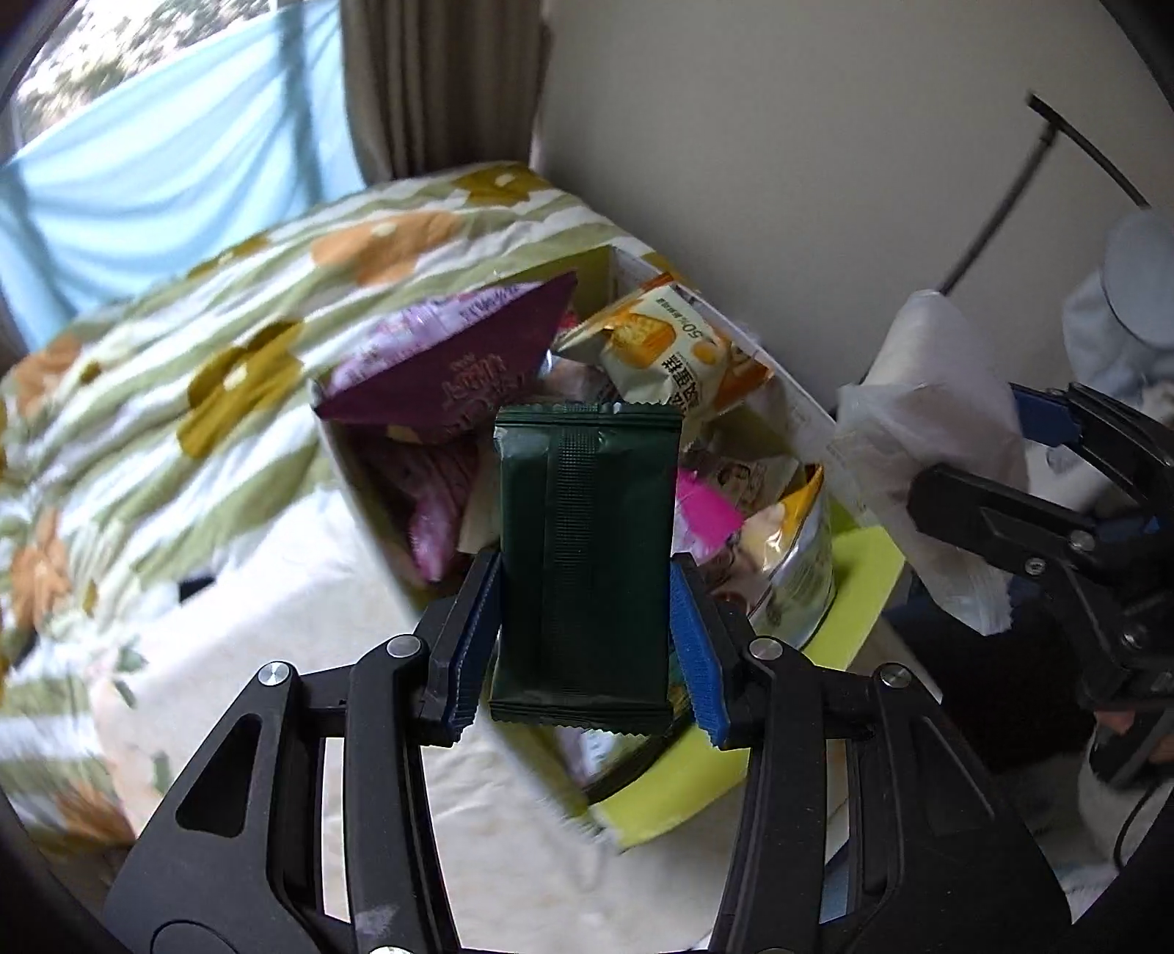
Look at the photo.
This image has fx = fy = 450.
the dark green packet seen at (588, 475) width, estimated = 4.2 cm
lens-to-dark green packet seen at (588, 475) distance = 11.3 cm
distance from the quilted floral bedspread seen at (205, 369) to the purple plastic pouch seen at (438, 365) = 69.7 cm
